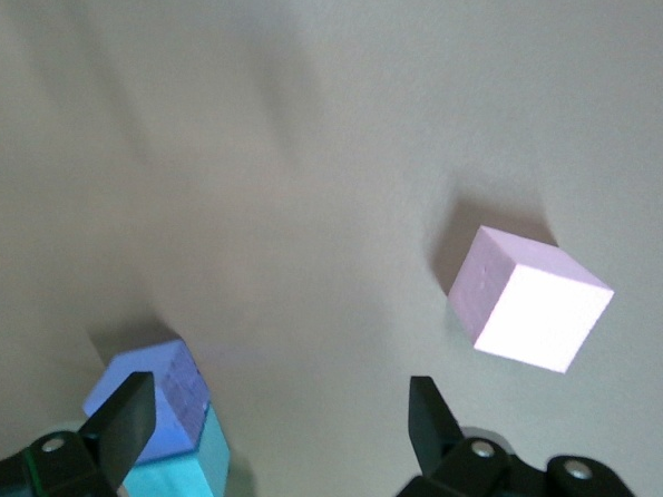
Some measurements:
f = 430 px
Prompt: If a scanner moves across this frame left to right, which of the pink block at (528, 313) or the purple block at (182, 395) gets scanned earlier?
Response: the purple block

Prompt: If the pink block at (528, 313) were in the middle of the frame, which direction, right or left, would the camera turn to put the teal block at (189, 468) there instead?
Response: left

Prompt: Could the gripper sweep through the whole right half of the photo and hit the purple block at (182, 395)?
Response: no

